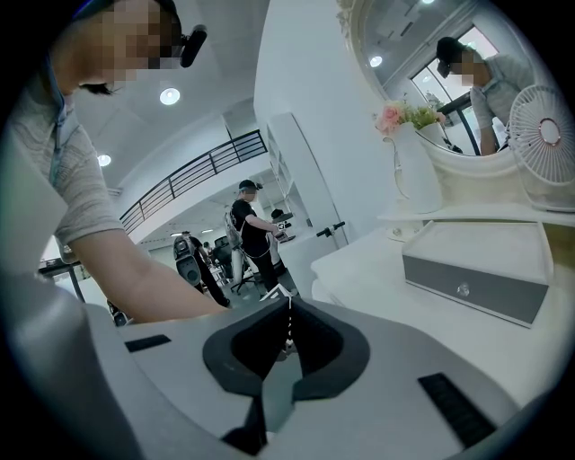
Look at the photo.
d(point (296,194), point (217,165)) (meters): 2.90
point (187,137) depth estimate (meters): 3.11
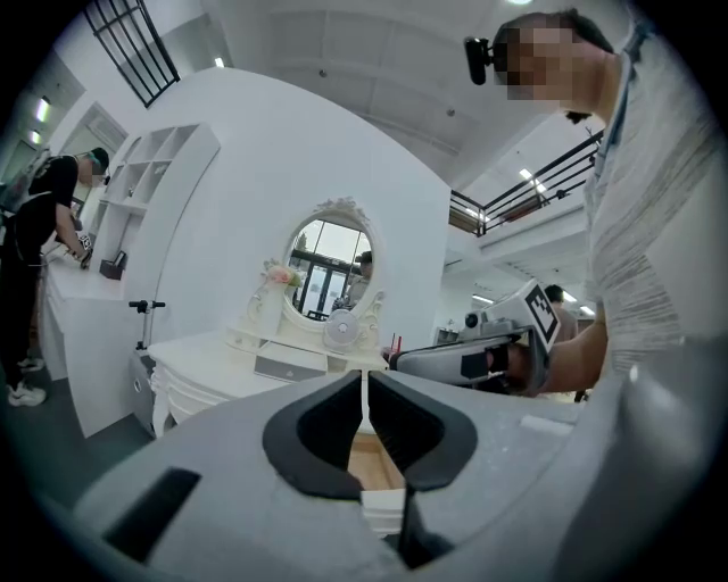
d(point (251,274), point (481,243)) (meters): 3.64
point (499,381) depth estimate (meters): 0.14
